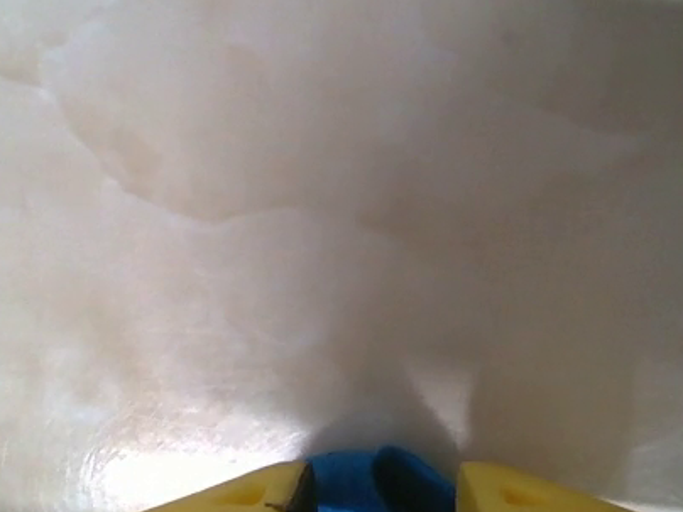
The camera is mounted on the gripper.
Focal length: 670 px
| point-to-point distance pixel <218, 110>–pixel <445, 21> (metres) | 0.033 |
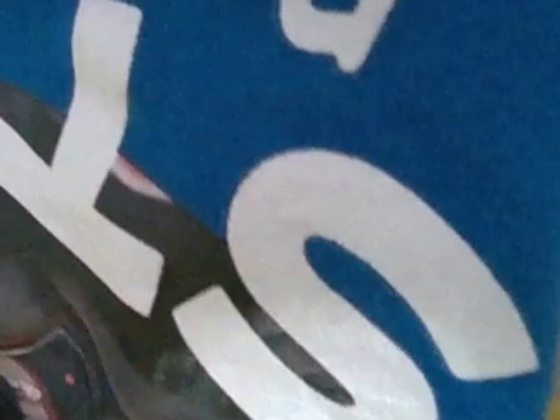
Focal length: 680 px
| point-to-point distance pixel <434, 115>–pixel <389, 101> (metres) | 0.005 |
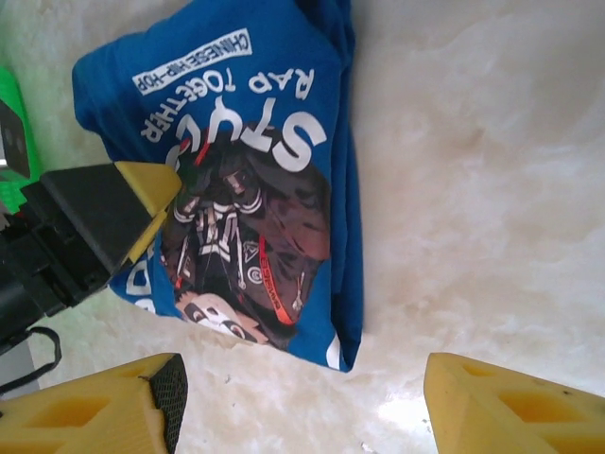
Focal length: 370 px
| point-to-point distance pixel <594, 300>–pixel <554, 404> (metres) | 0.113 |
